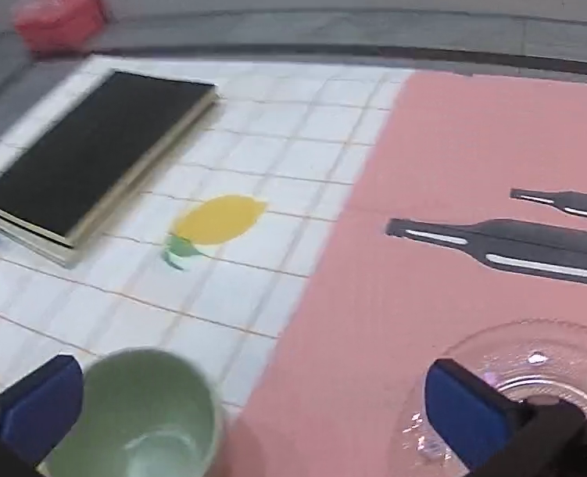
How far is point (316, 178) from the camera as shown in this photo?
17.01 inches

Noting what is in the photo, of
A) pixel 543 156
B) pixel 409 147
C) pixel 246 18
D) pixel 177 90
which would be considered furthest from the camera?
pixel 246 18

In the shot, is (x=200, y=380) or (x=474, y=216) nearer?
(x=200, y=380)

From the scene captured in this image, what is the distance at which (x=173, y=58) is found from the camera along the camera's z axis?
60.28 inches

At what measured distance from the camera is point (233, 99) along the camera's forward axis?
538 millimetres

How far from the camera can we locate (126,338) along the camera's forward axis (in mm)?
363

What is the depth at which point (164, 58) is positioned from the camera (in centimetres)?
154.4

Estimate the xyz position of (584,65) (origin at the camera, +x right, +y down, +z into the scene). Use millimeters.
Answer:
(646, -375, 1141)

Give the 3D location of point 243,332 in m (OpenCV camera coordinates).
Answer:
(-0.030, 0.057, 0.349)

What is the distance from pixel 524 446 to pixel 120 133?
47.0 centimetres

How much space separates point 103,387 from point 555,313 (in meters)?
0.252

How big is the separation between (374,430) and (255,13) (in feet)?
5.021

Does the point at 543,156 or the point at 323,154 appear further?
the point at 323,154

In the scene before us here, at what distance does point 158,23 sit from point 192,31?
0.595 ft

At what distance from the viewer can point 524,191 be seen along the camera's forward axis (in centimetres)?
38.1

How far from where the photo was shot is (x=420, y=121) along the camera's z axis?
45.8 cm

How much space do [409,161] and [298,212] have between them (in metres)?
0.092

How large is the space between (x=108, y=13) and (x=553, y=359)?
190.1 cm

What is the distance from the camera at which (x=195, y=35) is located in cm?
160.7

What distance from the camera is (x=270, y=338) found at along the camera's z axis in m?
0.343

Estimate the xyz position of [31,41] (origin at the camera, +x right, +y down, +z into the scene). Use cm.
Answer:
(-89.4, -67.7, 179.5)

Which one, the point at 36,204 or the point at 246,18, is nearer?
the point at 36,204

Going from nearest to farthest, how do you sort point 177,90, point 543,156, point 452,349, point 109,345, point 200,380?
point 200,380
point 452,349
point 109,345
point 543,156
point 177,90
